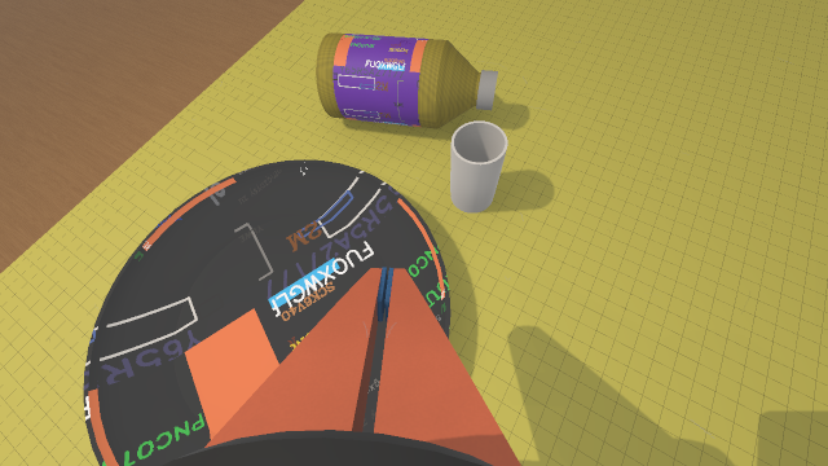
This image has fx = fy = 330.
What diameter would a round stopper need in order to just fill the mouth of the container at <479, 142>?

approximately 3.3 cm

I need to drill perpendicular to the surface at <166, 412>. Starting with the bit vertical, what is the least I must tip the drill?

approximately 29 degrees

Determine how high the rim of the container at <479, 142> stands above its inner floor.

approximately 6.2 cm

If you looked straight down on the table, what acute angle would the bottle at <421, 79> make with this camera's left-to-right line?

approximately 13 degrees

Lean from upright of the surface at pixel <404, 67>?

approximately 59 degrees

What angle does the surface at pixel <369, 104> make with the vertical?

approximately 9 degrees

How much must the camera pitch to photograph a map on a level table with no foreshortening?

approximately 26 degrees

